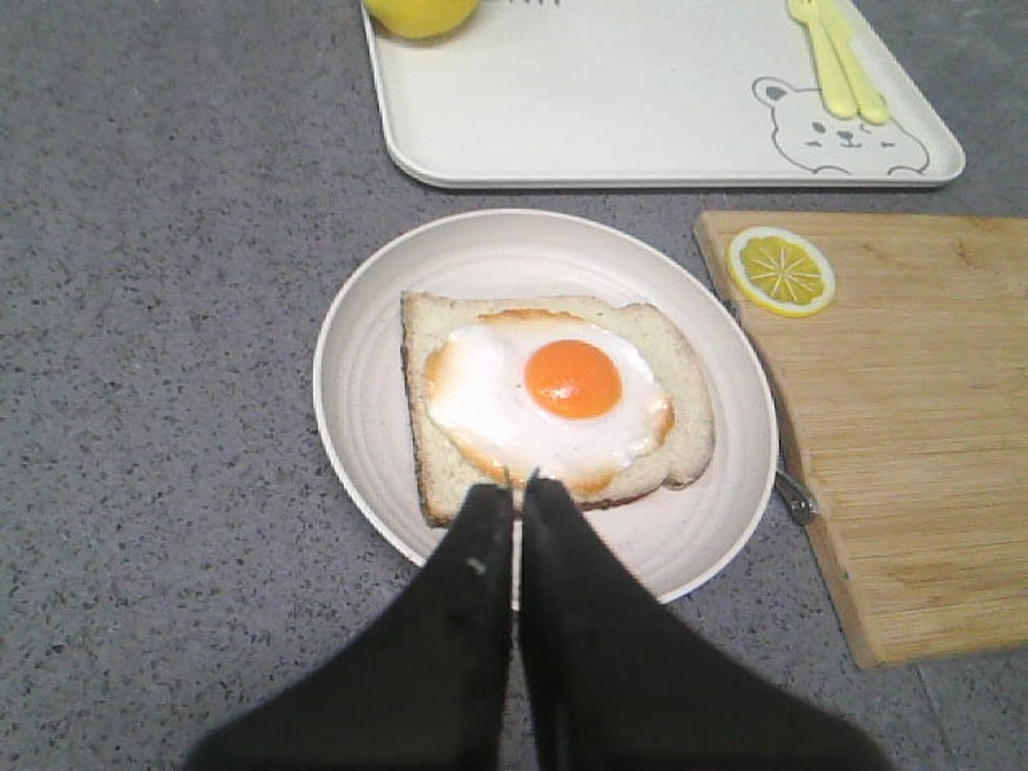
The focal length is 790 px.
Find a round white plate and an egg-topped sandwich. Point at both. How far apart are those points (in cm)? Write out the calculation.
Round white plate: at (677, 537), depth ~ 32.5 cm
Egg-topped sandwich: at (580, 392), depth ~ 33.0 cm
Difference across the image ~ 7.1 cm
Depth difference = 33.0 - 32.5 = 0.5 cm
Distance = sqrt(difference across the image**2 + depth difference**2) = sqrt(7.1**2 + 0.5**2) = 7.1 cm
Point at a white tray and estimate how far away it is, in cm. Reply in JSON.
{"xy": [548, 92], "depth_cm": 48.7}
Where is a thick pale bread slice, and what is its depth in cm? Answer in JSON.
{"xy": [434, 317], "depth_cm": 34.7}
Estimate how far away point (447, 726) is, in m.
0.06
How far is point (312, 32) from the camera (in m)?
0.47
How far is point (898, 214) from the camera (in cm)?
46.8
